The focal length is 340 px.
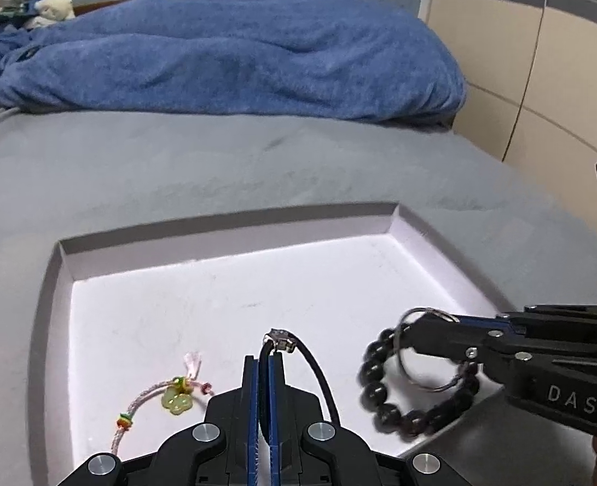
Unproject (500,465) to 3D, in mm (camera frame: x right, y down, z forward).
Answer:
(125, 124, 140)

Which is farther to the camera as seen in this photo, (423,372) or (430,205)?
(430,205)

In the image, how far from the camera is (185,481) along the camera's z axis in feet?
0.175

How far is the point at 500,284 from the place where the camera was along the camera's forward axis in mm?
297

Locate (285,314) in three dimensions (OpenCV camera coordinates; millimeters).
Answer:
(-8, 46, 214)

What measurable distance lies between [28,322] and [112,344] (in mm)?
71

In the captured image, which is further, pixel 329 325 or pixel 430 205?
pixel 430 205

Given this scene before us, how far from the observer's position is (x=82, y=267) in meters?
0.198

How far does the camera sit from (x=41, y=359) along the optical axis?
0.119 metres

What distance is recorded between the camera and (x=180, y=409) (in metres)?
0.144

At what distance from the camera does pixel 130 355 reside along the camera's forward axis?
0.537ft

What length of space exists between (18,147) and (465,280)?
651mm

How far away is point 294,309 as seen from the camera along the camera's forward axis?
0.219m

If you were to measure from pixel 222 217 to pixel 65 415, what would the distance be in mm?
166

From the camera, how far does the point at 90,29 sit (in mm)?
730

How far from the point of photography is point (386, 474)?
64mm

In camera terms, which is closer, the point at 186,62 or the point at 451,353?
the point at 451,353

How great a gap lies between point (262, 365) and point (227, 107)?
2.380 ft

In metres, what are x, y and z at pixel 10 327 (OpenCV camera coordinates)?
(-0.189, 0.050, 0.157)

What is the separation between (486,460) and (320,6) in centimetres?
114.5

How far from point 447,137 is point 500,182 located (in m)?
0.276

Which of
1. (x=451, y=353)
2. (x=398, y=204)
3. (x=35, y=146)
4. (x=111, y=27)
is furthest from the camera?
(x=111, y=27)

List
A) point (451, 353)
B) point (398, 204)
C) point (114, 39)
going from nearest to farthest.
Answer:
point (451, 353)
point (398, 204)
point (114, 39)
